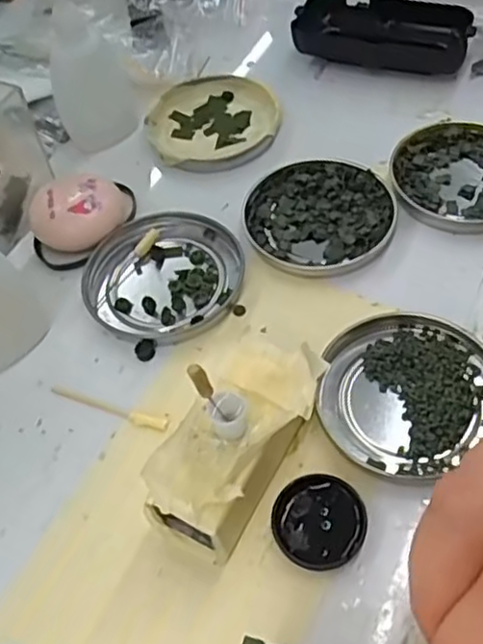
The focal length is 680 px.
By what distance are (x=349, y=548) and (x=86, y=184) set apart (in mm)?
228

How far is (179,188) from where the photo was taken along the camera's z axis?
39.5 cm

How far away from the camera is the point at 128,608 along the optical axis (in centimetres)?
25.6

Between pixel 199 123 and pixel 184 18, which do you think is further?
pixel 184 18

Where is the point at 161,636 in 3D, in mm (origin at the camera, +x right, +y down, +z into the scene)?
(-29, 114, 249)

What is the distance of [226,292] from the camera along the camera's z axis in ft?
1.109

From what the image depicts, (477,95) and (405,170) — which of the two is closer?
(405,170)

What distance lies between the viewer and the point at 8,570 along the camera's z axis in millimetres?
271

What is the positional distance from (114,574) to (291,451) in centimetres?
8.4

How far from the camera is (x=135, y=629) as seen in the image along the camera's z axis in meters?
0.252

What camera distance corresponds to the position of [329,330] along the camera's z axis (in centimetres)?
32.2

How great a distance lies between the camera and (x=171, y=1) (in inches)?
18.64

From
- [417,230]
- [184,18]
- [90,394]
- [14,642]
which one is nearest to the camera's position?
[14,642]

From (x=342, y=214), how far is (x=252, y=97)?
0.387 feet

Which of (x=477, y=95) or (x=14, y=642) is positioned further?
(x=477, y=95)

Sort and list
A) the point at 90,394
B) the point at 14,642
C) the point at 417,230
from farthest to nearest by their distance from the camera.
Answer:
the point at 417,230
the point at 90,394
the point at 14,642

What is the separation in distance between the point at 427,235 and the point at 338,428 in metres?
0.121

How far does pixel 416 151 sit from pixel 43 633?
0.297 metres

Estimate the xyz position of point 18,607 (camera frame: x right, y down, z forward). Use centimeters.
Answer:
(-8.3, 10.7, 26.1)

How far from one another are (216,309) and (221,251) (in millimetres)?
36

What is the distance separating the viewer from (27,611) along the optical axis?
26.0 centimetres

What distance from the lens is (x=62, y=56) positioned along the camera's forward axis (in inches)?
14.82

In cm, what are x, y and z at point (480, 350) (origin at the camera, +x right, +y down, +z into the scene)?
(10.6, 1.3, 29.7)
